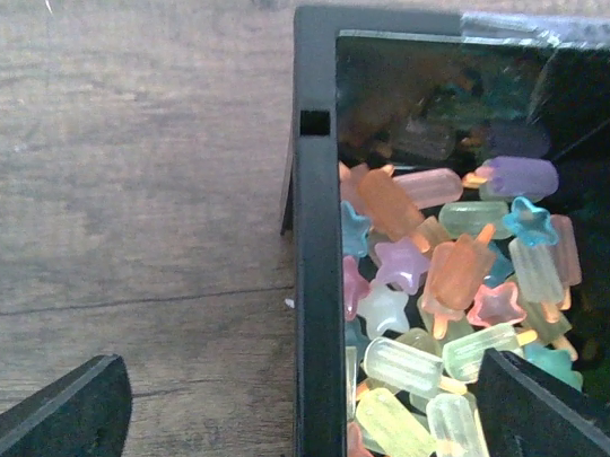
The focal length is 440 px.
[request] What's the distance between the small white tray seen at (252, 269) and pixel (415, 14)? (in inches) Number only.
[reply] no small white tray in this image
[request] Locate any candies and estimate the distance from the camera (inches).
[reply] (444, 282), 6.3 inches
[request] Find the black tray and give the pixel.
[reply] (317, 316)
[request] Tell me the distance between pixel (574, 90) and pixel (298, 24). (in inches) Number only.
[reply] 3.3
